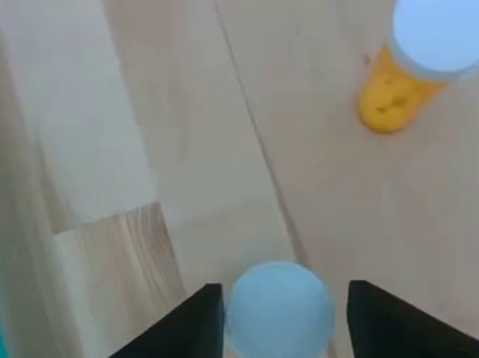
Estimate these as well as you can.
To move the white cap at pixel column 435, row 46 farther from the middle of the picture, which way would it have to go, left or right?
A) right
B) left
A

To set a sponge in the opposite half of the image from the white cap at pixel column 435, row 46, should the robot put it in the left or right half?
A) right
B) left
B

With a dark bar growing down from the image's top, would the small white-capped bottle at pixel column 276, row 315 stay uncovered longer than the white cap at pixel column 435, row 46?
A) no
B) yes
B

